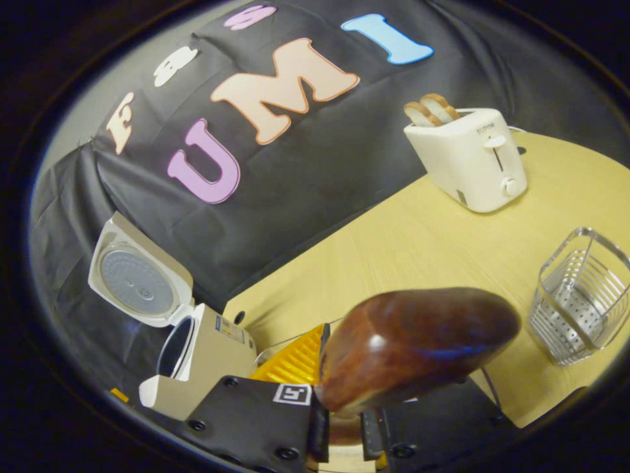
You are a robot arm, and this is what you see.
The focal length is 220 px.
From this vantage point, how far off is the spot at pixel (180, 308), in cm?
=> 36.4 centimetres
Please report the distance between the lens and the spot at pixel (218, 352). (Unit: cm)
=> 24.6 centimetres
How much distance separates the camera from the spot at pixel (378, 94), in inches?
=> 18.9 inches
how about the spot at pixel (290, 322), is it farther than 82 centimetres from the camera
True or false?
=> False
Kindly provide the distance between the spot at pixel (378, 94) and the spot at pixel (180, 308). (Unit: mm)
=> 815 millimetres
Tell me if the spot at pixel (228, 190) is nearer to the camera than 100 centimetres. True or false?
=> True
